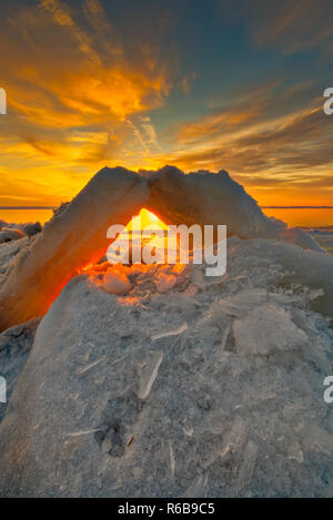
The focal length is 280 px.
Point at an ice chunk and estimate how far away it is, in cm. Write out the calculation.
Location: (266, 332)
Edges: (233, 333), (302, 330)
Size in the image = √((302 - 233)² + (333 - 330)²) = 69 px
Physical size ≈ 22.0 cm
Depth = focal length · physical size / size in the image = 280 · 22.0 / 69 = 89.3 cm
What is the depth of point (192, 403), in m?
0.812
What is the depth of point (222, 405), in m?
0.799
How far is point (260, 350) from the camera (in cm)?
87.7
